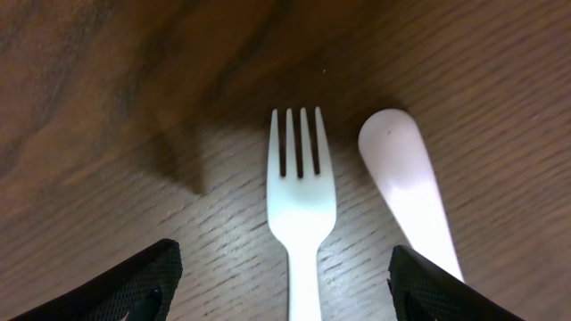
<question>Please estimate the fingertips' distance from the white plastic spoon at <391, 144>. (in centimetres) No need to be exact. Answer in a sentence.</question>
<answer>Measured from the fingertips, the white plastic spoon at <391, 144> is 6 centimetres away.</answer>
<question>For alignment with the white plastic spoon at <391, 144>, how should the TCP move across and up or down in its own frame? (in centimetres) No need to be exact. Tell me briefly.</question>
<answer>Move 4 centimetres to the right and 3 centimetres up.</answer>
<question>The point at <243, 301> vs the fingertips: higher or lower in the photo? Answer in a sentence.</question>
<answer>The point at <243, 301> is lower in the photo.</answer>
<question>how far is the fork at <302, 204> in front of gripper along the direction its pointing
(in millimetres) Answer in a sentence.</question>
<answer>In the gripper's forward direction, the gap from the tips to the fork at <302, 204> measures 20 millimetres.</answer>
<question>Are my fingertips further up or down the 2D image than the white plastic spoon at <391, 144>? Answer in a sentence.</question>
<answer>The fingertips are further down in the 2D image.</answer>
